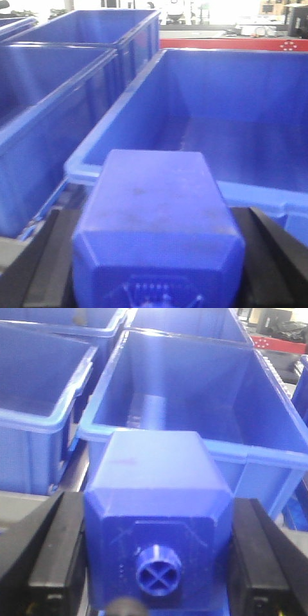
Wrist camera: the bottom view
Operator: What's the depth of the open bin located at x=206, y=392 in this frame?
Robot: 871 millimeters.
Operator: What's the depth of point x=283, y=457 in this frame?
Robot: 455 millimeters.
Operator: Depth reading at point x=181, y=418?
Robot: 796 millimeters.
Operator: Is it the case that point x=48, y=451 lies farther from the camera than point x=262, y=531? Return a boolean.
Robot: True
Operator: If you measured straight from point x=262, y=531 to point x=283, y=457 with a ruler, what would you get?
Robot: 391 millimeters.
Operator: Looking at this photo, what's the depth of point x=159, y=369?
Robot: 839 millimeters.
